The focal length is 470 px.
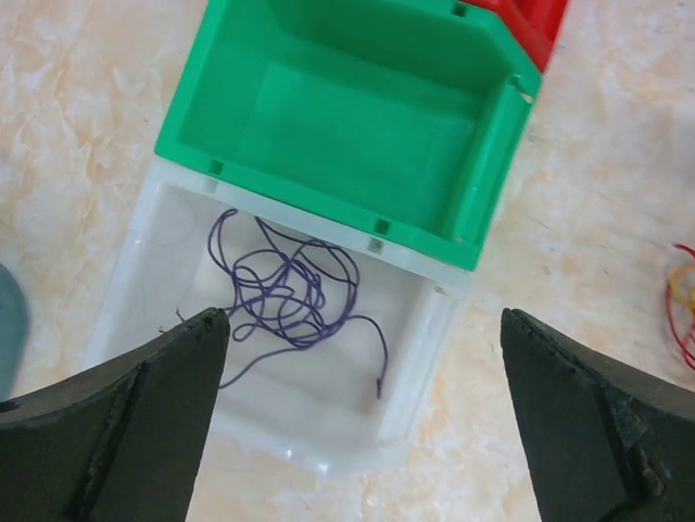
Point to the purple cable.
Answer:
(286, 288)

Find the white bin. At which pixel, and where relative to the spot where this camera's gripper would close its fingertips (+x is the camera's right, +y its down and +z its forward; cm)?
(405, 405), offset (2.8, 6.2, 11.6)

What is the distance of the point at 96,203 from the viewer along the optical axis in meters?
0.331

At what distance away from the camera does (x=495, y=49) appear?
0.235 m

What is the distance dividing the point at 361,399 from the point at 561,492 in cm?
21.2

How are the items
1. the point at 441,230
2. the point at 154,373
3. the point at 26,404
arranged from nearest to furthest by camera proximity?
the point at 26,404 < the point at 154,373 < the point at 441,230

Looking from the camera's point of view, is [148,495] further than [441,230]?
No

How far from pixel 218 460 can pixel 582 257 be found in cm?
27.5

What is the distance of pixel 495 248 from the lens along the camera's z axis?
11.77 inches

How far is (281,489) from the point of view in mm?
315

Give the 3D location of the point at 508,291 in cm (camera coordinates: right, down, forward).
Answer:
(10.4, 2.0, 29.8)

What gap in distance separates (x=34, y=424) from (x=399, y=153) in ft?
0.875

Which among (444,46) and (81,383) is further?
(444,46)

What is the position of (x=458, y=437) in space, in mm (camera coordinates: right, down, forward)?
(72, 115, 301)

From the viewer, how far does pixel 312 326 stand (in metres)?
0.308

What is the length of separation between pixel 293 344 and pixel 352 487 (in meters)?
0.103

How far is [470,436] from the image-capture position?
30.1 cm

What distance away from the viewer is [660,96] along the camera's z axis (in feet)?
0.941

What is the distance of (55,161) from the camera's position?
335mm
